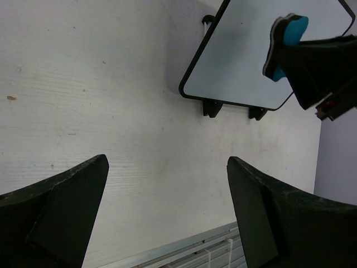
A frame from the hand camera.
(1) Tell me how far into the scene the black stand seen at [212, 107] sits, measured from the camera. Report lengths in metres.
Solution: About 0.359 metres
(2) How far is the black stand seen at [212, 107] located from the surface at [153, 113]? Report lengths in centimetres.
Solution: About 10.2 centimetres
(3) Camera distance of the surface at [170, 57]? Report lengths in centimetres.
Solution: About 32.9 centimetres
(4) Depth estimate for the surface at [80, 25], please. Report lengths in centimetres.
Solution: About 24.7 centimetres
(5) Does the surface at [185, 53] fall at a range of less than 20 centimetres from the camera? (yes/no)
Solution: No
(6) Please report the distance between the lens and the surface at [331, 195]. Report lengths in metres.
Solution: About 0.753 metres
